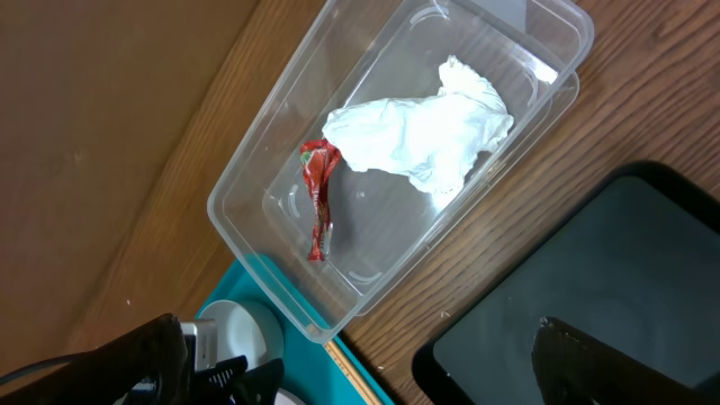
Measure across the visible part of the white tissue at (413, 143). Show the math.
True size ≈ 15.4 cm
Edge pixels: (357, 170), (501, 103)
Apparent size = √((501 - 357)² + (170 - 103)²) = 159 px
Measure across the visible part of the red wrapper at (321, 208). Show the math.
True size ≈ 13.1 cm
Edge pixels: (321, 140), (321, 260)
Apparent size = 260 - 140 = 120 px
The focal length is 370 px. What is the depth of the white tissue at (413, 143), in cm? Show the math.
Depth = focal length · true size / apparent size = 370 · 15.4 / 159 = 35.8 cm
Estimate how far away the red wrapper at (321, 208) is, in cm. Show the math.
Depth = focal length · true size / apparent size = 370 · 13.1 / 120 = 40.4 cm
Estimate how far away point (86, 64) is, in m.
0.379
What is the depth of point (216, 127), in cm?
50.2
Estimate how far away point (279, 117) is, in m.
0.346
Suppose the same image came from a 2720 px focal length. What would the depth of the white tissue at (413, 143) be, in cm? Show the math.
Depth = focal length · true size / apparent size = 2720 · 15.4 / 159 = 263.4 cm
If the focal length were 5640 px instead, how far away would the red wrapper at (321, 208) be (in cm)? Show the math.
Depth = focal length · true size / apparent size = 5640 · 13.1 / 120 = 615.7 cm
